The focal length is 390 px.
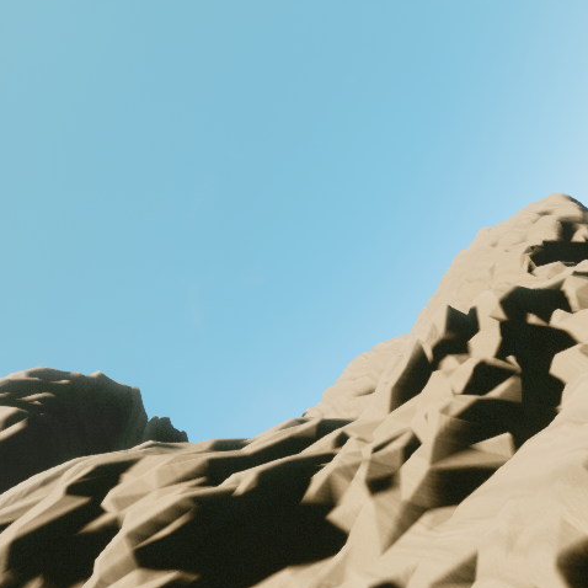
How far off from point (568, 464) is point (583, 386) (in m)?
4.19

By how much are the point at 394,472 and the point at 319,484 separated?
1.92 metres

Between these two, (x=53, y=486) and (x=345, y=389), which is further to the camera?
(x=345, y=389)

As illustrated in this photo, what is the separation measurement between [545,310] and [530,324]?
3.68ft

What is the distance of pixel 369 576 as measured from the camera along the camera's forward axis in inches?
300

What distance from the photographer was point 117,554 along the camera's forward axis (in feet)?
31.7

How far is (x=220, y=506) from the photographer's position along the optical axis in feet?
33.3

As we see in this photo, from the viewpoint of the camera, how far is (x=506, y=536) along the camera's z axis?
643 centimetres

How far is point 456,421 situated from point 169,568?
766 centimetres

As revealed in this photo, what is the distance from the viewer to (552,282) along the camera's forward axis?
13338 millimetres

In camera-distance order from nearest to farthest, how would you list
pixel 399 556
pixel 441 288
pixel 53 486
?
pixel 399 556
pixel 53 486
pixel 441 288

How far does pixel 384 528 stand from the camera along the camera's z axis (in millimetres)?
8589

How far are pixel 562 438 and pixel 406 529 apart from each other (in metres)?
3.86

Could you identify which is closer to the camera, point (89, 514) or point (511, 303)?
point (89, 514)

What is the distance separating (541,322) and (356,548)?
9188 mm

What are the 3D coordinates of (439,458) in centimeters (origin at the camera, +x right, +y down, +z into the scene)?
(365, 406, 943)

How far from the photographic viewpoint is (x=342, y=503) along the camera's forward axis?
965 cm

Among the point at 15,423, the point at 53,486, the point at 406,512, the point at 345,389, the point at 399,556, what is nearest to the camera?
the point at 399,556

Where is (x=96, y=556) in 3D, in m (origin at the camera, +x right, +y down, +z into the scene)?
(-5.01, 6.80, 10.84)

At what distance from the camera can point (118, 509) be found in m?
11.6

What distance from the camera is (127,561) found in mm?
9506

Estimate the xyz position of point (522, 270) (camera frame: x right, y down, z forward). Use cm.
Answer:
(1054, -108, 1705)

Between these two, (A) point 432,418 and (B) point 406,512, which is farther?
(A) point 432,418
